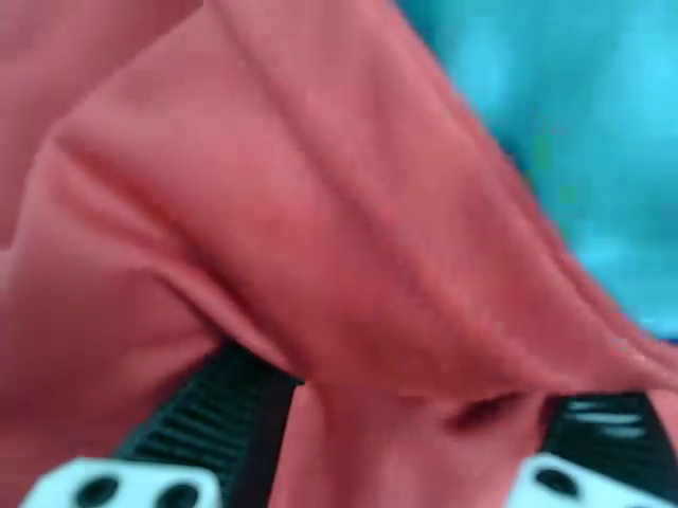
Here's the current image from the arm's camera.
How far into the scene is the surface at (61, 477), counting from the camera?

About 70 mm.

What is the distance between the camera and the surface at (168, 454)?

About 81 mm.

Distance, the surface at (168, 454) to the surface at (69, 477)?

About 15 mm.

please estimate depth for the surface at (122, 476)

About 71 mm.

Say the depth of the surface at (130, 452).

About 78 mm.

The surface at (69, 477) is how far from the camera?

About 70 mm.

